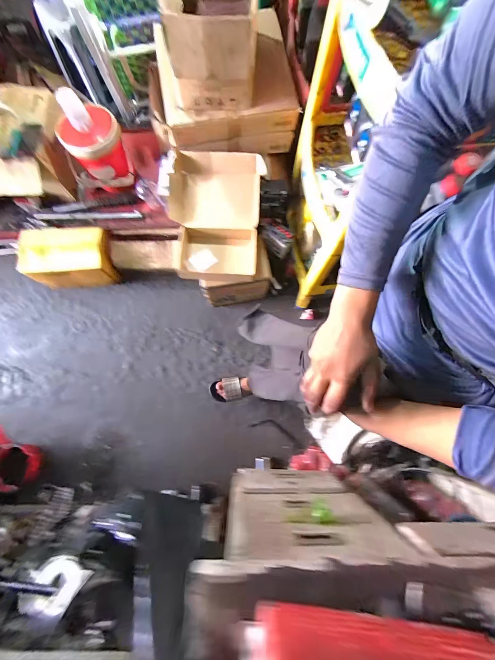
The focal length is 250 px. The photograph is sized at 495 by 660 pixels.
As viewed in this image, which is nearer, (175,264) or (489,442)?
(489,442)

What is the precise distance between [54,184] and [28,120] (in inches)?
9.60

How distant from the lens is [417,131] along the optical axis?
0.821 ft

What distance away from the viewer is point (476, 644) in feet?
1.054

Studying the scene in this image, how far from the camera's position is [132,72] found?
3.658ft

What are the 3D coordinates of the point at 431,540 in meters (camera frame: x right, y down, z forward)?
(0.391, 0.447, 0.527)

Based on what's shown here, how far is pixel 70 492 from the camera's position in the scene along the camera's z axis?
40.25 inches

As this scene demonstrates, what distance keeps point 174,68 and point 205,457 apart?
1.444 meters

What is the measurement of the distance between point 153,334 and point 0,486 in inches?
34.72

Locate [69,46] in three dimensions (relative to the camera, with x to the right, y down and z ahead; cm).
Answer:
(-83.8, -133.6, 116.6)

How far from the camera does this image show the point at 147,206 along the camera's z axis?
1223mm

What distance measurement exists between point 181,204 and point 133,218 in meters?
0.364

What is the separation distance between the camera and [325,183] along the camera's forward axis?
0.781 meters

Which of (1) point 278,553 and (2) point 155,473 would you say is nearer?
(1) point 278,553

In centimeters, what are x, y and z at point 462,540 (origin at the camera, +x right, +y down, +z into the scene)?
(45.2, 44.3, 52.2)

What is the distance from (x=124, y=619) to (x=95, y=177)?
1.614m

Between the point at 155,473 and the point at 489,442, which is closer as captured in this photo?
the point at 489,442

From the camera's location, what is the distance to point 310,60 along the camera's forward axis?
35.45 inches

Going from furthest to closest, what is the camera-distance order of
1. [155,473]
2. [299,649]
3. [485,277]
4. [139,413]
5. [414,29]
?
[139,413], [155,473], [414,29], [299,649], [485,277]

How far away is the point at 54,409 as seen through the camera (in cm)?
113.6

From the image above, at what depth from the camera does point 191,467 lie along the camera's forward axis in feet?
3.761

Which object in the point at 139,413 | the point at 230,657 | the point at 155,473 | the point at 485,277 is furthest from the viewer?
the point at 139,413

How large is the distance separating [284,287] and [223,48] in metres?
0.878
